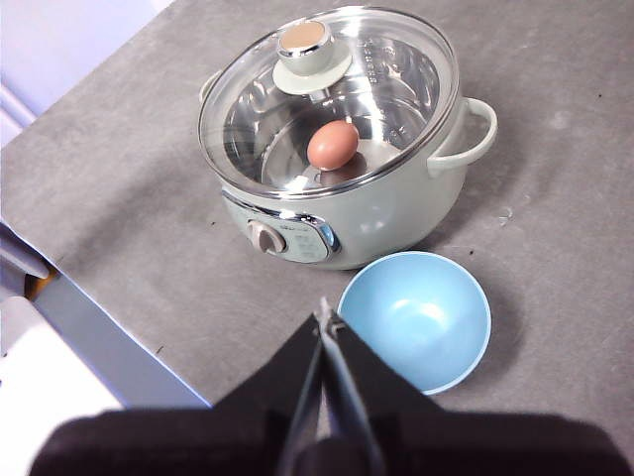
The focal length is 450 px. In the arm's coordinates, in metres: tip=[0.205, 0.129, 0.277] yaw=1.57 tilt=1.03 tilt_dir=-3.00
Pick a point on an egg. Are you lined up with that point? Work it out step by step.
Egg: at (333, 144)
Where the gripper would land if lowered straight down: below the image
Gap right in the image ~ -0.030 m
Gap up in the image ~ 0.275 m
Image right, in the arm's axes = (cos(yaw), sin(yaw)) = (cos(1.57), sin(1.57)) = (0.001, 1.000)
Image up, in the arm's axes = (-sin(yaw), cos(yaw)) = (-1.000, 0.001)
Move = gap right * image right + gap up * image up = -0.030 * (0.001, 1.000) + 0.275 * (-1.000, 0.001) = (-0.275, -0.030) m
New position = tip + move = (0.205, 0.129) + (-0.275, -0.030) = (-0.070, 0.099) m
Length of the move = sqrt((-0.275)**2 + (-0.030)**2) = 0.277 m
Lined up (within 0.02 m)? 0.277 >= 0.02, so no
